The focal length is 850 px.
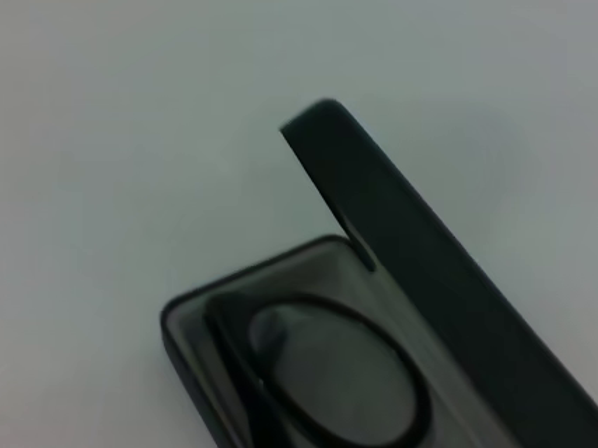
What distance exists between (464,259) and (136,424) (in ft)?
0.353

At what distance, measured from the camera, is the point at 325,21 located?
347 millimetres

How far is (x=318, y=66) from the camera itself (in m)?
0.332

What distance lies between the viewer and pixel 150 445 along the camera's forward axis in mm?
233

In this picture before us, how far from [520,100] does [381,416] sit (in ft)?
0.500

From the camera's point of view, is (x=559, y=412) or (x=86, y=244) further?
(x=86, y=244)

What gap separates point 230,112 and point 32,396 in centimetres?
12.6

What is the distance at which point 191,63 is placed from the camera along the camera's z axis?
1.066ft

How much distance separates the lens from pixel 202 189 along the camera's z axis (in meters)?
0.289

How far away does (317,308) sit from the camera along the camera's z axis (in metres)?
0.257

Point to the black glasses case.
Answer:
(476, 293)

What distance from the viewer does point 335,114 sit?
0.670 ft

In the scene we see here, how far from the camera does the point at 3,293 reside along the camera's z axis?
25.7cm

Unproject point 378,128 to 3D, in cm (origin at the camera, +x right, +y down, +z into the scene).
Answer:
(3.0, -3.6, 31.5)

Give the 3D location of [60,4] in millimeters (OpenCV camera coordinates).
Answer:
(-93, -86, 337)

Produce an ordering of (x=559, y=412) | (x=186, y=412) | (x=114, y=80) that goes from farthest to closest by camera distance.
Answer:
(x=114, y=80) → (x=186, y=412) → (x=559, y=412)

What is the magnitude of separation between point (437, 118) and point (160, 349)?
14.0 cm

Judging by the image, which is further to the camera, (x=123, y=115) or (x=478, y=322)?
(x=123, y=115)
